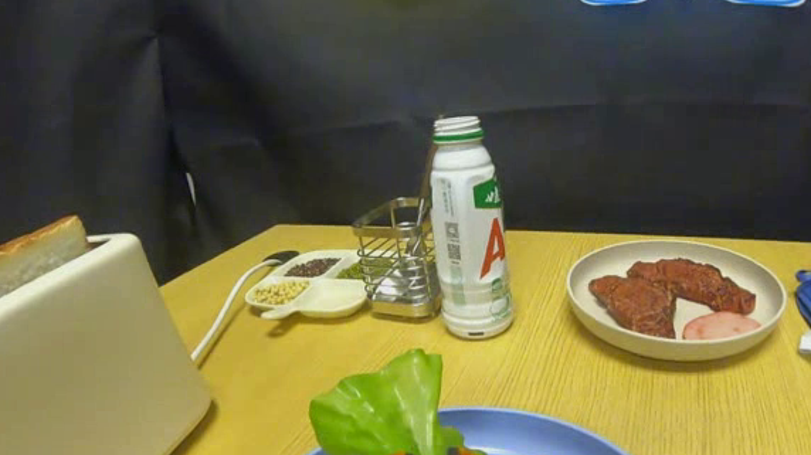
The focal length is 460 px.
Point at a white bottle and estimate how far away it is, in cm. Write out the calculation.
Pixel: (467, 190)
Endpoints: (433, 231), (502, 223)
Size in the image = √((502 - 433)² + (231 - 223)²) = 69 px
True size ≈ 5.4 cm
Distance = focal length × true size / size in the image = 460 × 5.4 / 69 = 36.0 cm
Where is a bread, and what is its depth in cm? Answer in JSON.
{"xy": [38, 250], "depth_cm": 19.6}
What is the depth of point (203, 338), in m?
0.44
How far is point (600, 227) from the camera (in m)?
0.70
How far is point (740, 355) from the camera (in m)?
0.30
